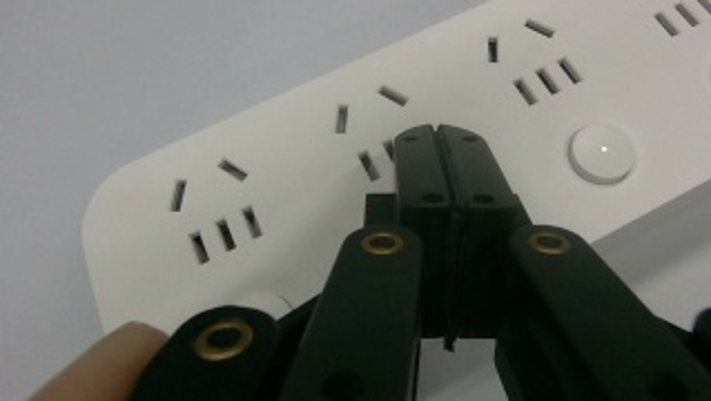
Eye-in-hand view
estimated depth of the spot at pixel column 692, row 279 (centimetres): 12.2
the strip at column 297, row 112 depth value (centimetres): 12.1
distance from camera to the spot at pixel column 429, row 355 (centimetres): 12.5
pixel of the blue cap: Not in view
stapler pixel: No stapler in view
